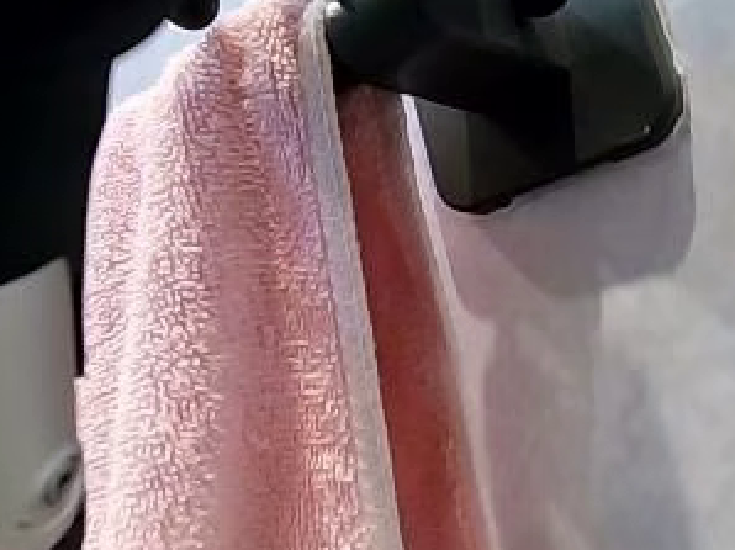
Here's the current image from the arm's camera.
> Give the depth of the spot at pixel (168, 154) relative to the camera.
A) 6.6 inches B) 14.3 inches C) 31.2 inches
A
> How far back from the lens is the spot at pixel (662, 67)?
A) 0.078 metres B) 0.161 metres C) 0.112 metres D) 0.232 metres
D
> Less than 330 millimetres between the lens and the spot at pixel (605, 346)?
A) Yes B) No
A
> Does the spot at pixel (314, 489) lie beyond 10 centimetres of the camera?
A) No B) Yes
B
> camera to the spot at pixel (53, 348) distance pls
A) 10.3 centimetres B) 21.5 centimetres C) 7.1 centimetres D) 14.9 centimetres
C
